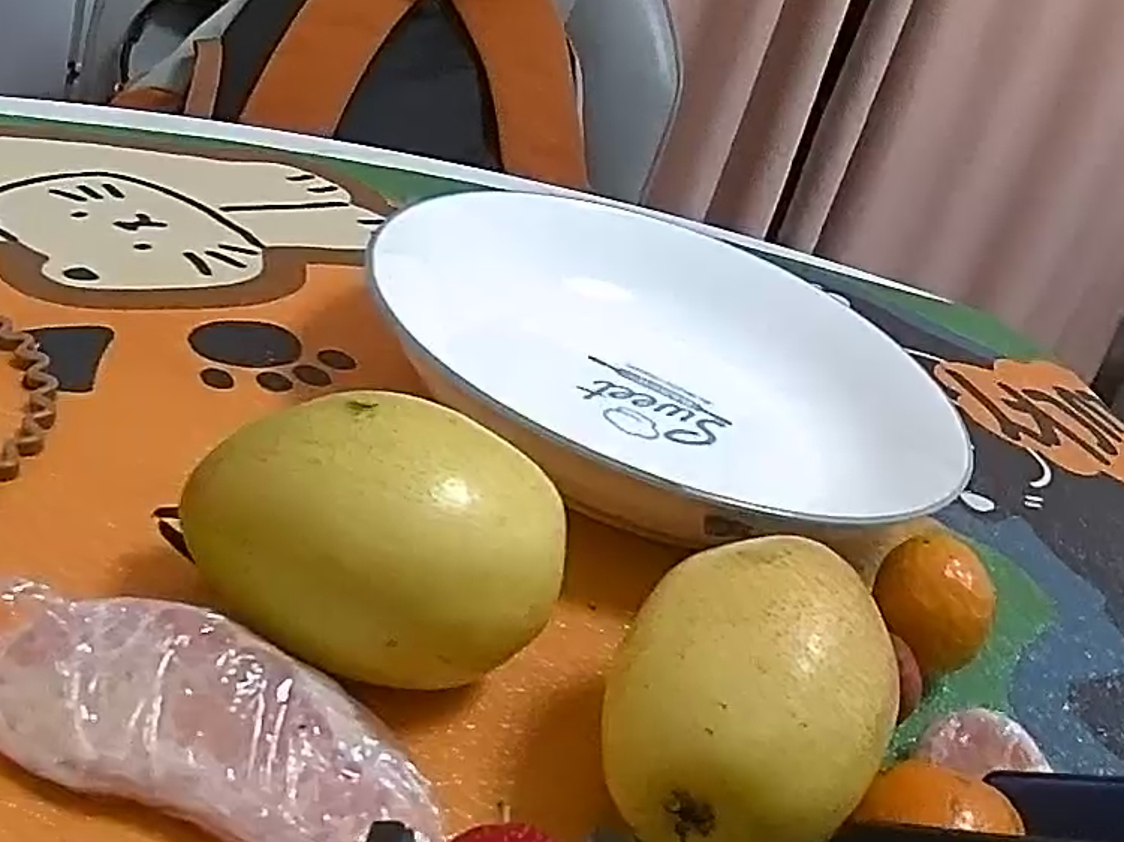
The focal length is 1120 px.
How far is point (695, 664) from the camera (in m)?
0.208
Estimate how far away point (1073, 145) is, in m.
1.661
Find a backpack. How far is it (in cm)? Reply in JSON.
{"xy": [362, 51], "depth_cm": 73.1}
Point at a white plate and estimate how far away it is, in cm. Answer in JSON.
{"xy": [695, 395], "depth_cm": 38.9}
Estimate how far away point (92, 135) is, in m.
0.463
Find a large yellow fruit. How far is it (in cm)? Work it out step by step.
Location: (379, 537)
Edge pixels: (205, 457), (548, 613)
Size in the image = √((548 - 205)² + (613 - 457)²) = 377 px
Real size ≈ 7.9 cm
Distance from the camera = focal length · real size / size in the image = 1120 · 7.9 / 377 = 23.5 cm
